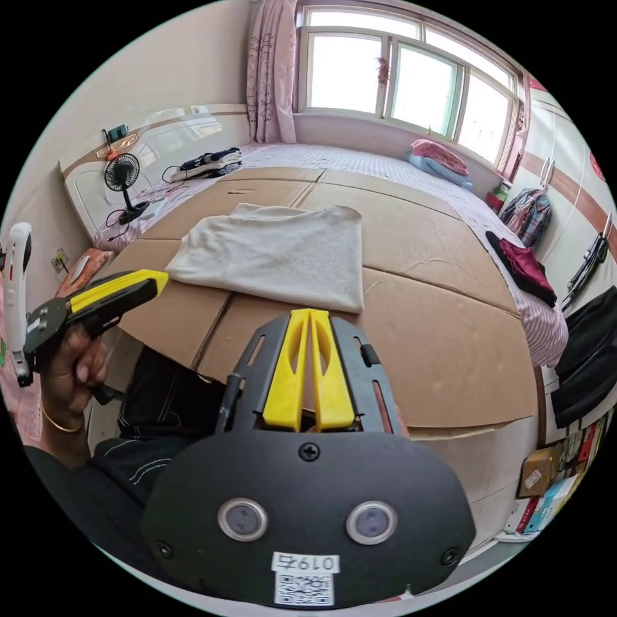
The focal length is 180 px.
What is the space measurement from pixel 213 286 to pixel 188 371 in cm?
22.4

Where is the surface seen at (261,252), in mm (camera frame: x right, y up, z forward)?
(-135, 177, 482)

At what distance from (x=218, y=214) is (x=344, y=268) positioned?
654mm

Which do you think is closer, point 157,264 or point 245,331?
point 245,331

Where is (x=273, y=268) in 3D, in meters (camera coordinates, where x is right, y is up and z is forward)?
(-0.094, 0.123, 0.456)

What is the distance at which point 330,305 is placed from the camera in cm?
41.1

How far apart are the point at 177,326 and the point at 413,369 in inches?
22.16

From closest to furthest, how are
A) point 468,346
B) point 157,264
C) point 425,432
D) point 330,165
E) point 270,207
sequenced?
point 425,432 < point 468,346 < point 157,264 < point 270,207 < point 330,165

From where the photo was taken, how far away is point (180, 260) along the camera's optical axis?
18.34 inches

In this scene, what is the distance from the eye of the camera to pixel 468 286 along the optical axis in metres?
0.482

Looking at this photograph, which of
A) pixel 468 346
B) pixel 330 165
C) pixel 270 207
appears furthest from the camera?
pixel 330 165

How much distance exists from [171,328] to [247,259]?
27.6 cm

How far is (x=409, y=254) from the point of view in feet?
1.823

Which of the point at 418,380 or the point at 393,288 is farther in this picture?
the point at 393,288

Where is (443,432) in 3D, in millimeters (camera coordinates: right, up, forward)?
(281, -244, 263)

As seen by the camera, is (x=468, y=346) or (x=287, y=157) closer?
(x=468, y=346)

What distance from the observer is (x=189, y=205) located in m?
0.803

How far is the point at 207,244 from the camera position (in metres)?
0.510

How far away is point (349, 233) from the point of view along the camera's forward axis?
1.809 ft

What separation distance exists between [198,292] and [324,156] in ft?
7.709

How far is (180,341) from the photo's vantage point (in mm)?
358

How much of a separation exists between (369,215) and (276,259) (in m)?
0.520

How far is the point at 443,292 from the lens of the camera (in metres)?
0.461
